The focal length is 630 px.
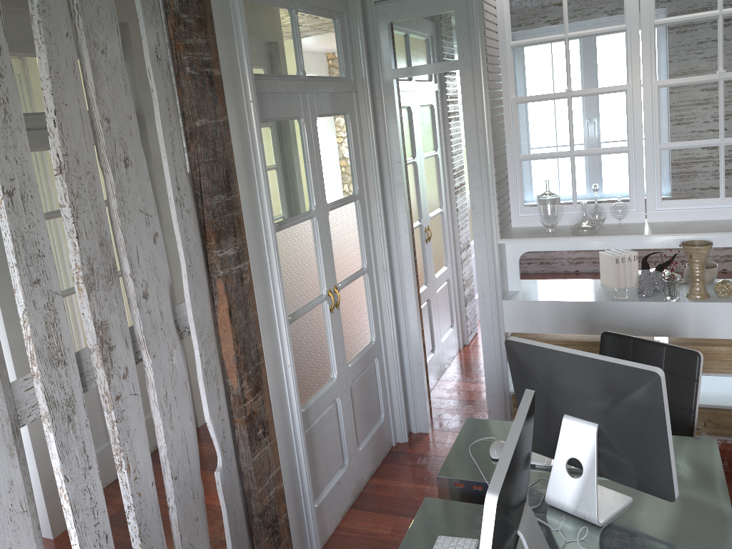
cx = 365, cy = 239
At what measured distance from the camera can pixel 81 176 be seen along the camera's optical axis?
1.74 metres

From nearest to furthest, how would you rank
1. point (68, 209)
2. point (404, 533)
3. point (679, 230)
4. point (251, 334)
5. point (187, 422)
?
point (68, 209)
point (187, 422)
point (251, 334)
point (404, 533)
point (679, 230)

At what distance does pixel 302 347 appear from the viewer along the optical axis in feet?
9.40

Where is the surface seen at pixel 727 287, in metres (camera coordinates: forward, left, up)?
(3.14, -1.79, -0.24)

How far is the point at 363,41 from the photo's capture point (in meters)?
3.40

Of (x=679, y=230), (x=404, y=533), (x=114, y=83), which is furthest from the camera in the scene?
(x=679, y=230)

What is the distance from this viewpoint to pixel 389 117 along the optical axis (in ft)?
11.7

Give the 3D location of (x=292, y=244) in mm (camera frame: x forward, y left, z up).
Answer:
(2809, 328, -22)

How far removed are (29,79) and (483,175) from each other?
3.10 m

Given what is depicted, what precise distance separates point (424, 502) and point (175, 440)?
2.70ft

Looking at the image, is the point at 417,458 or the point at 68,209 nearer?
the point at 68,209

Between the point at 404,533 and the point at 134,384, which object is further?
the point at 404,533

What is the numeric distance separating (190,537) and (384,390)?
1729 mm

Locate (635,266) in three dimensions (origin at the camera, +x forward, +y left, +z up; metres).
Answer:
(3.49, -1.49, -0.15)

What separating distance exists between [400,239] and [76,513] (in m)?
2.34

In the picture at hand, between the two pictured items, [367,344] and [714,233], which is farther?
[367,344]

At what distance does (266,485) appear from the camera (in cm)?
246

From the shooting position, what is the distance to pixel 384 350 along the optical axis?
3.69 m

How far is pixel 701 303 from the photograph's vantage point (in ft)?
10.3

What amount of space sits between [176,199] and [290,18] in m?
1.19

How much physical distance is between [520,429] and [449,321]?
360 centimetres

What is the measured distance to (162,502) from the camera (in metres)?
3.48

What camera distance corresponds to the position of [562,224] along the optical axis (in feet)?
11.9
